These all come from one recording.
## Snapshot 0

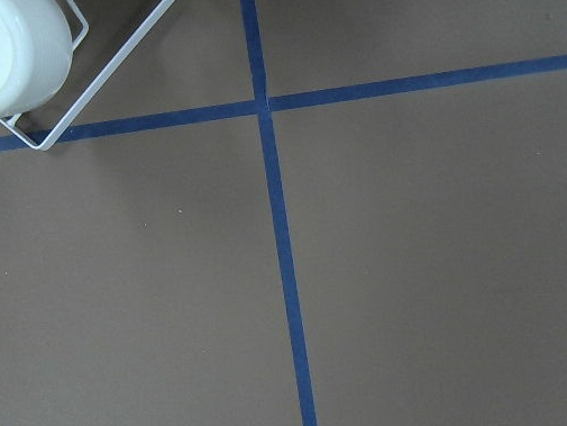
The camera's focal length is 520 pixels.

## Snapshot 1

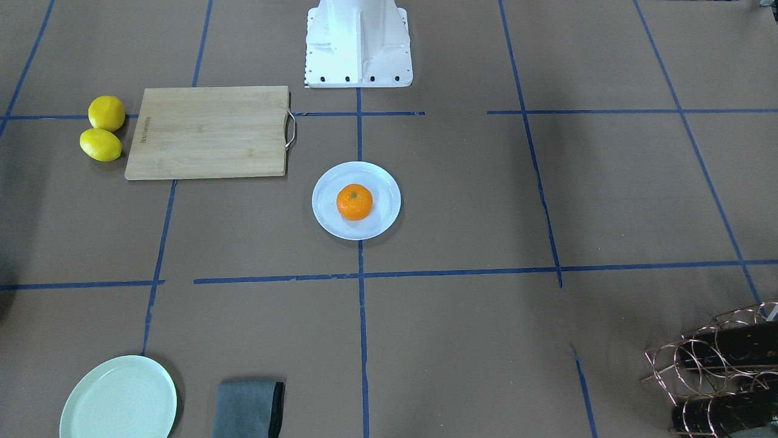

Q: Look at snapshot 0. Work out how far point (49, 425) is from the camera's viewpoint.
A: Close to 363 mm.
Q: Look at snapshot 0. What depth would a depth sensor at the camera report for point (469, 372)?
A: About 383 mm.
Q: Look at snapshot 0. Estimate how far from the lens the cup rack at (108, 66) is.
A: It's 346 mm away.
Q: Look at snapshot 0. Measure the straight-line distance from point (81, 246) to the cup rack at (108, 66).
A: It comes to 125 mm.
